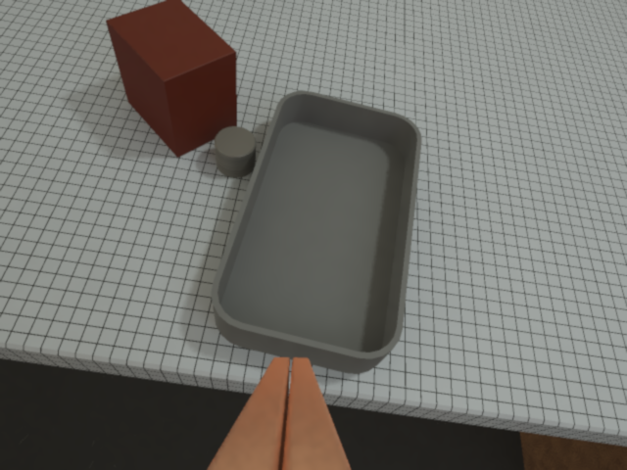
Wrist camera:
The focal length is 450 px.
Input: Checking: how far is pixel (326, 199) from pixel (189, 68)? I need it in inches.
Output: About 4.5 inches
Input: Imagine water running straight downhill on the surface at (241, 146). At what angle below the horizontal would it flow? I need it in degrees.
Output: About 0 degrees
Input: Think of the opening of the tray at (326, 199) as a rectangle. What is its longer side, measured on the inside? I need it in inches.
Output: About 6.6 inches
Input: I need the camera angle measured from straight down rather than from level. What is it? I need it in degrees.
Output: About 32 degrees
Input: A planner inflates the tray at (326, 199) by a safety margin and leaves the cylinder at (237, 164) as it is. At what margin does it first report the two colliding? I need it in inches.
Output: About 0.2 inches
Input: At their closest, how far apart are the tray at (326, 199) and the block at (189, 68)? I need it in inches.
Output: About 1.1 inches
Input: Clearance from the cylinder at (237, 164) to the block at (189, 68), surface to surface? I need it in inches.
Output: About 0.5 inches
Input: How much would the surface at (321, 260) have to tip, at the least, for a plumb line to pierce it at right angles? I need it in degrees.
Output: About 0 degrees
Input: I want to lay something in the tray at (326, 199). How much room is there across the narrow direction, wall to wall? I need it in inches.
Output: About 3.6 inches
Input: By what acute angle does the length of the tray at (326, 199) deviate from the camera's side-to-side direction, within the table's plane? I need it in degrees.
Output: About 78 degrees
